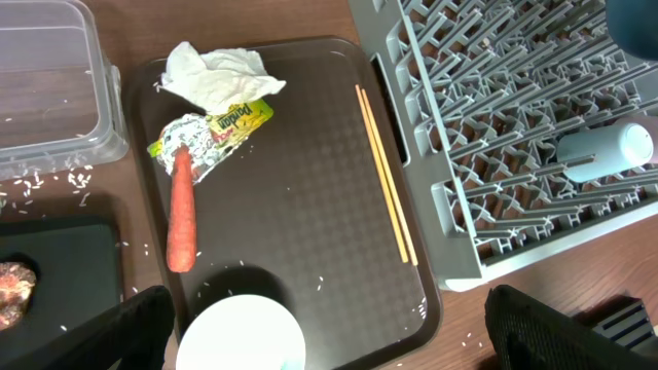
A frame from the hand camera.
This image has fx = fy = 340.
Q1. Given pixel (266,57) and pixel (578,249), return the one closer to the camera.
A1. Pixel (266,57).

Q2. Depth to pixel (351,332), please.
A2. 39.3 centimeters.

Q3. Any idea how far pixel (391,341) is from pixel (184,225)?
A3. 27.6 centimeters.

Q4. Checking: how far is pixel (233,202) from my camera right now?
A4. 38.1 centimeters.

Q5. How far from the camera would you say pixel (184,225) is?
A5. 34.3 centimeters.

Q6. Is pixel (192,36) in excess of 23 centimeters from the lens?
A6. Yes.

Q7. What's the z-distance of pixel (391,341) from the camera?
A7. 40.5 centimeters.

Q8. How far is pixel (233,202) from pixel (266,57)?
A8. 18.8 centimeters.

